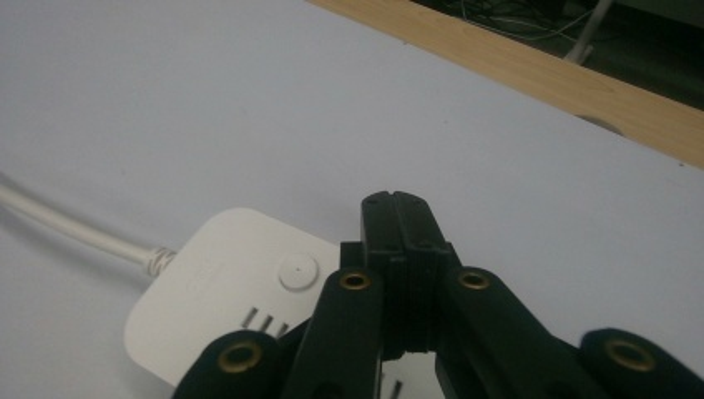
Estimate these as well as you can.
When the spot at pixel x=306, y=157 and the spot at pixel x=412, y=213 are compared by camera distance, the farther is the spot at pixel x=306, y=157.
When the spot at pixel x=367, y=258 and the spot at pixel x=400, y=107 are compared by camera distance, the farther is the spot at pixel x=400, y=107.
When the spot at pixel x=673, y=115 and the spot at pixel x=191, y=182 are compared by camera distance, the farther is the spot at pixel x=673, y=115.
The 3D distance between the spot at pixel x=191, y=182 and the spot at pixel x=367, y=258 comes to 15 centimetres.
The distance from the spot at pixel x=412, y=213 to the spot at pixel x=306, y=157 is 13 centimetres.
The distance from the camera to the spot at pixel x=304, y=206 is 19 centimetres.
